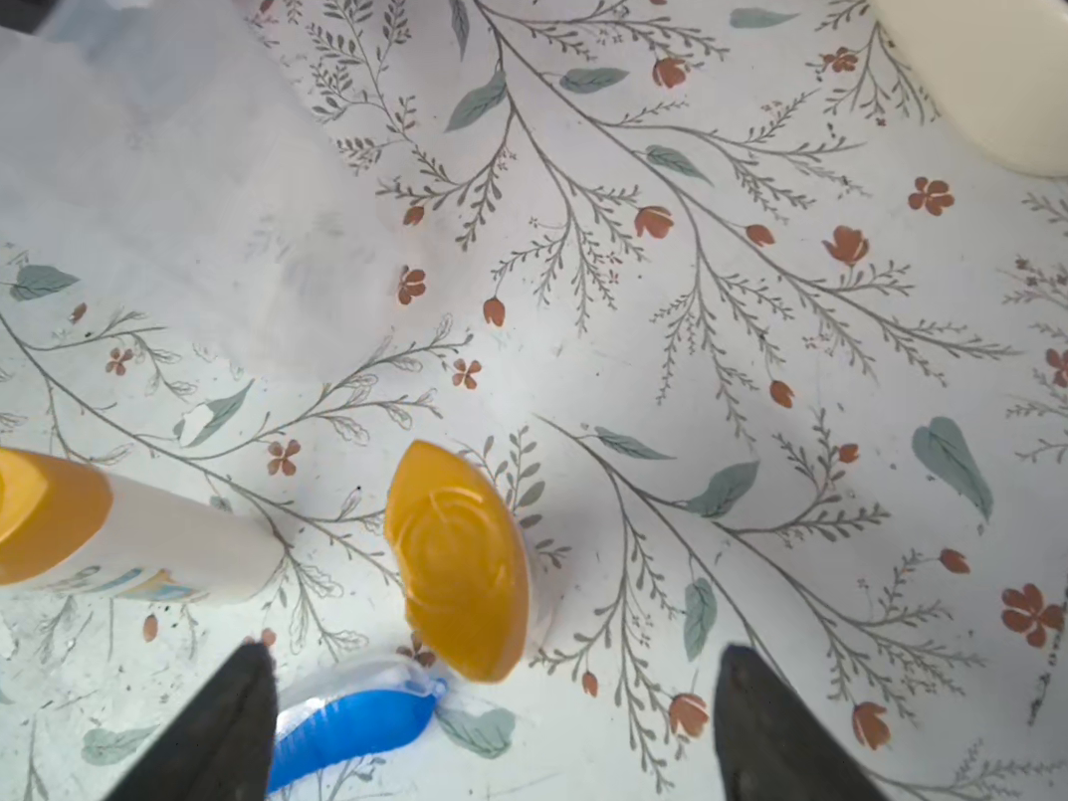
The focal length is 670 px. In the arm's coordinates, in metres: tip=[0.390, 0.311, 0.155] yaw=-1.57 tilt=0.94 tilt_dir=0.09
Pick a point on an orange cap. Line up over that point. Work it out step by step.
Orange cap: at (459, 560)
Where the gripper would land: (544, 681)
Offset right in the image: about -0.009 m
Offset up in the image: about 0.018 m
Image right, in the arm's axes = (cos(yaw), sin(yaw)) = (cos(-1.57), sin(-1.57)) = (0.001, -1.000)
Image up, in the arm's axes = (-sin(yaw), cos(yaw)) = (1.000, 0.001)
Move = offset right * image right + offset up * image up = -0.009 * (0.001, -1.000) + 0.018 * (1.000, 0.001) = (0.018, 0.009) m
New position = tip + move = (0.390, 0.311) + (0.018, 0.009) = (0.408, 0.320) m
Distance to move = sqrt(0.018^2 + 0.009^2) = 0.02012 m
Lined up before the move (within 0.02 m)? 0.02012 >= 0.02, so no
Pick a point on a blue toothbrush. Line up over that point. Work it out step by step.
Blue toothbrush: at (352, 720)
Where the gripper would land: (544, 681)
Offset right in the image: about -0.058 m
Offset up in the image: about -0.011 m
Image right, in the arm's axes = (cos(yaw), sin(yaw)) = (cos(-1.57), sin(-1.57)) = (0.001, -1.000)
Image up, in the arm's axes = (-sin(yaw), cos(yaw)) = (1.000, 0.001)
Move = offset right * image right + offset up * image up = -0.058 * (0.001, -1.000) + (-0.011) * (1.000, 0.001) = (-0.011, 0.058) m
New position = tip + move = (0.390, 0.311) + (-0.011, 0.058) = (0.379, 0.369) m
Distance to move = sqrt((-0.011)^2 + 0.058^2) = 0.059 m
Lined up before the move (within 0.02 m)? 0.059 >= 0.02, so no
